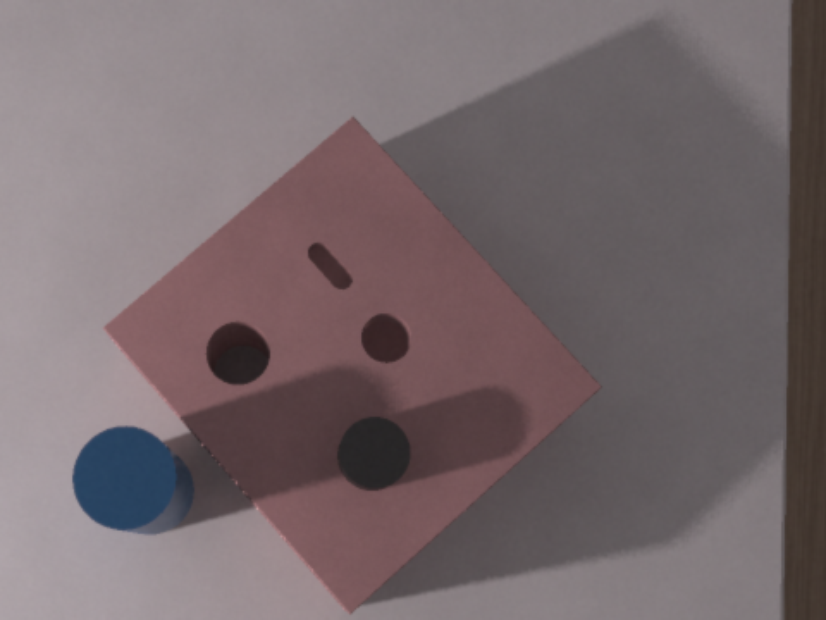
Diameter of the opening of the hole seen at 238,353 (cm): 2.2
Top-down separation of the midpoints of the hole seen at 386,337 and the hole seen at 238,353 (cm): 5.2
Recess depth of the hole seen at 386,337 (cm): 1.6
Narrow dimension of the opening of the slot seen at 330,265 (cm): 0.8
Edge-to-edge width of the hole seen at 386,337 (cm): 1.8
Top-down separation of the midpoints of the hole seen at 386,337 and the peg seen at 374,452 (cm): 4.2
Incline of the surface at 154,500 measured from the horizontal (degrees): 0
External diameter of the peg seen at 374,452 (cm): 2.4
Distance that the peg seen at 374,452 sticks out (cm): 1.7
